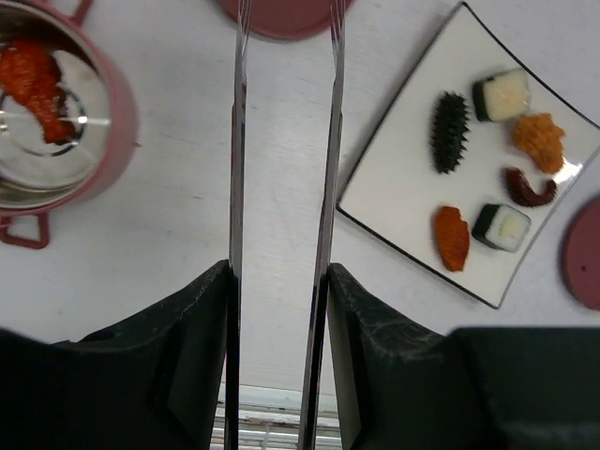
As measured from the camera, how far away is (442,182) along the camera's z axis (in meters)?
0.36

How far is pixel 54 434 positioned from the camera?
0.05 meters

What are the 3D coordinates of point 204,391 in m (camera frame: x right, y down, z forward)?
(-0.026, 0.048, 0.108)

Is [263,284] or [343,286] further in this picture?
[263,284]

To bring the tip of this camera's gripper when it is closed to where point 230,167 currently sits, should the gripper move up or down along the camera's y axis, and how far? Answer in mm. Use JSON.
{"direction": "up", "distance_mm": 72}

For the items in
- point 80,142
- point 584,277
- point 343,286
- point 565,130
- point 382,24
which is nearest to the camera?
point 343,286

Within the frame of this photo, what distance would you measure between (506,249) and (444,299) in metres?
0.08

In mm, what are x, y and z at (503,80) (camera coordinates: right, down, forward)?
(191, -135, 331)

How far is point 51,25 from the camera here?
0.804 feet

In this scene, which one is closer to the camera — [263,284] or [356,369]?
[356,369]

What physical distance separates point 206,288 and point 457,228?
0.31 metres

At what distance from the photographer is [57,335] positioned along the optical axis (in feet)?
1.08

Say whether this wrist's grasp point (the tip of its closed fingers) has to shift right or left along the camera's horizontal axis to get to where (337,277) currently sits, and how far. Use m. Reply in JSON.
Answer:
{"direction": "right", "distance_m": 0.020}

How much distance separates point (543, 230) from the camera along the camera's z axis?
1.332 feet

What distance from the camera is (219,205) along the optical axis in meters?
0.34

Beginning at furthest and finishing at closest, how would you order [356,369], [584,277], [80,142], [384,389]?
[584,277], [80,142], [356,369], [384,389]

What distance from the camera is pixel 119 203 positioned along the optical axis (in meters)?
0.32

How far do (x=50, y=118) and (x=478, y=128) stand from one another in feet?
1.25

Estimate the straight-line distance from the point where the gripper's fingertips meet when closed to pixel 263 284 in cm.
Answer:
21.2

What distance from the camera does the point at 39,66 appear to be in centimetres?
27.3

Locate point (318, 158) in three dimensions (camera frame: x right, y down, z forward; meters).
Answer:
(0.024, -0.065, 0.346)

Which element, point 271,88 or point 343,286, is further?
point 271,88

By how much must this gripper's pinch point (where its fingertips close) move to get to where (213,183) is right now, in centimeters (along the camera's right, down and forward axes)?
(-6.7, -5.7, 18.3)

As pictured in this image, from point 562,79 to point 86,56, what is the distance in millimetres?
451

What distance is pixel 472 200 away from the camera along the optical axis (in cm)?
37.2

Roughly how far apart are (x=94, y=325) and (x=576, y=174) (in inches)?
20.03
